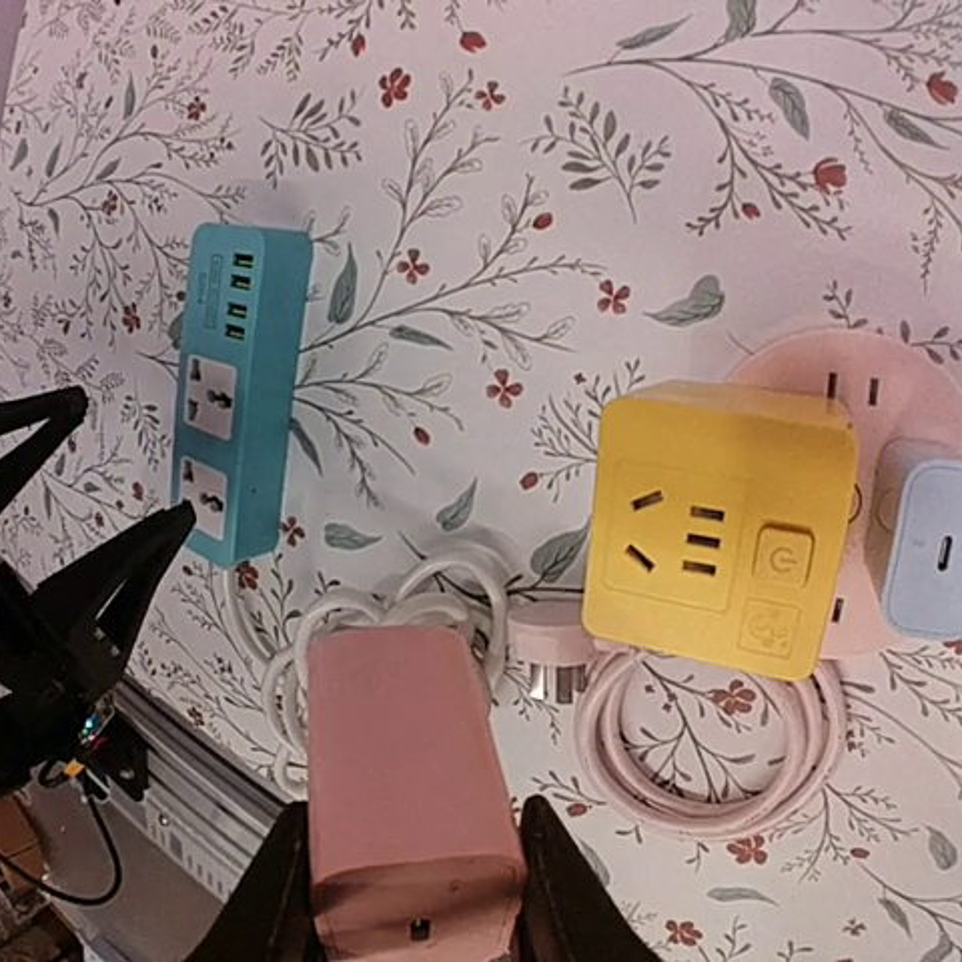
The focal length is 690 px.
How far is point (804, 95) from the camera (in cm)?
17.4
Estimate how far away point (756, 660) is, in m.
0.14
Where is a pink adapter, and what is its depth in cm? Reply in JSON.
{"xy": [419, 872], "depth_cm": 7.0}
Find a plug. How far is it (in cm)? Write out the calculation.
Location: (550, 640)
Edge pixels: (512, 652), (596, 652)
Apparent size = 596 - 512 = 84 px
Real size ≈ 3.0 cm
Depth = focal length × real size / apparent size = 690 × 3.0 / 84 = 24.6 cm
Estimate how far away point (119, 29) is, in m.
0.34
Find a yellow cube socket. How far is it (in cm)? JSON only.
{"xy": [722, 479], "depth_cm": 13.6}
